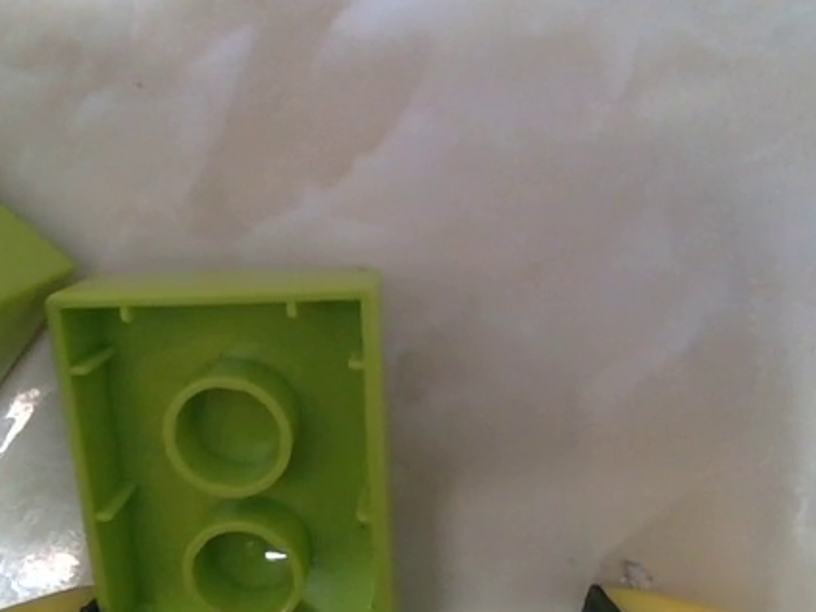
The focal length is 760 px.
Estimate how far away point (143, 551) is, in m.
0.089
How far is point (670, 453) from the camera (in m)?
0.085
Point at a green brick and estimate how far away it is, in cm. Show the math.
Position in the image: (224, 395)
Endpoints: (91, 542), (387, 527)
Size in the image = √((387 - 91)² + (542 - 527)²) = 296 px
Real size ≈ 3.3 cm
Depth = focal length × real size / size in the image = 760 × 3.3 / 296 = 8.5 cm
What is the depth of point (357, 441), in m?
0.082
